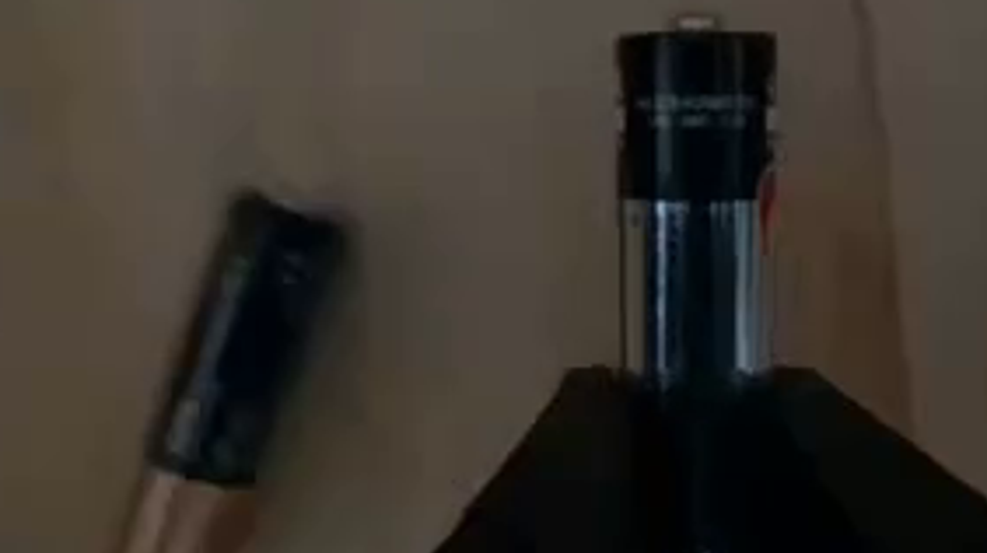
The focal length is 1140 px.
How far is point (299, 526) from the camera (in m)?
0.14
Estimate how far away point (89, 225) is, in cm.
14.1
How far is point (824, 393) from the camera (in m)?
0.10
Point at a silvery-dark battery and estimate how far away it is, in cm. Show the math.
Pixel: (698, 71)
Endpoints: (624, 302), (771, 302)
Apparent size = 771 - 624 = 147 px
Physical size ≈ 1.2 cm
Distance = focal length · physical size / apparent size = 1140 · 1.2 / 147 = 9.3 cm
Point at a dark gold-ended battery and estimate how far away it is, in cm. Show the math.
Pixel: (267, 281)
Endpoints: (166, 382), (275, 419)
Apparent size = √((275 - 166)² + (419 - 382)²) = 115 px
Physical size ≈ 1.4 cm
Distance = focal length · physical size / apparent size = 1140 · 1.4 / 115 = 13.9 cm
